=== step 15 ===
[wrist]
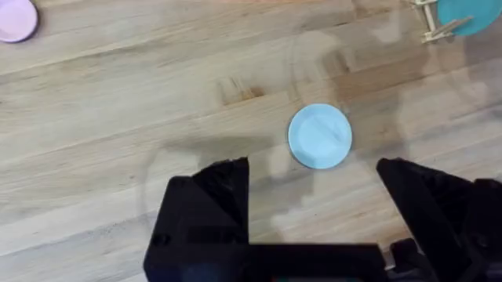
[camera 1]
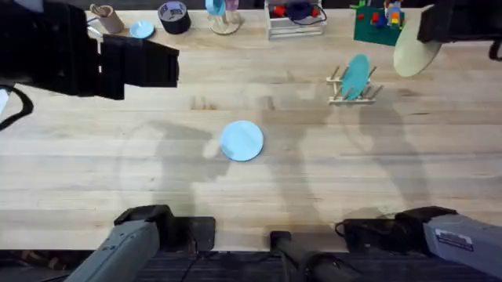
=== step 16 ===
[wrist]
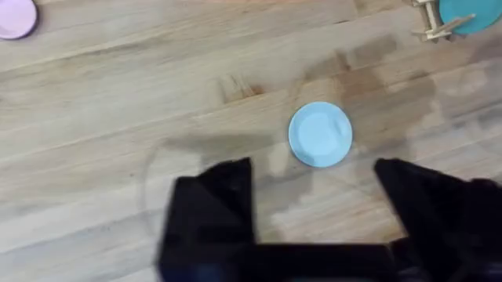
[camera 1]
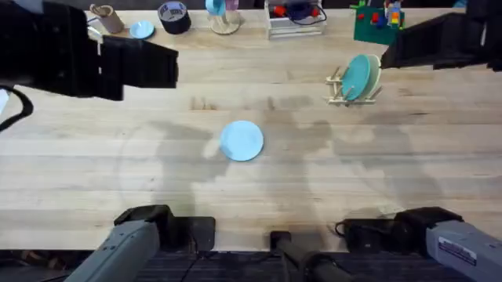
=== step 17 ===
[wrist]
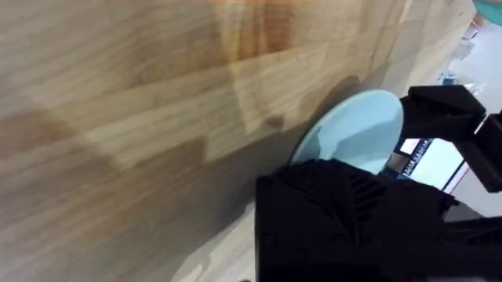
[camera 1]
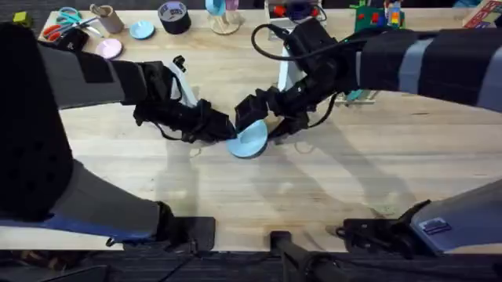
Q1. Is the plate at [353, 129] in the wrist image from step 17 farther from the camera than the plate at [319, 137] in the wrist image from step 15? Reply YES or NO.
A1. NO.

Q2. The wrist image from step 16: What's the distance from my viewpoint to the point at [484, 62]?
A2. Approximately 54.7 cm.

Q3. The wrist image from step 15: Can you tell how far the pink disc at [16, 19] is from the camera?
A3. Approximately 45.5 cm.

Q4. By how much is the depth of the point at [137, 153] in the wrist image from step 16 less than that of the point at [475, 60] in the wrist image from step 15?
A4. 7.8 cm.

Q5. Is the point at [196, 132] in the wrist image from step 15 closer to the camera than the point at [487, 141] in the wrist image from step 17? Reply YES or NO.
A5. NO.

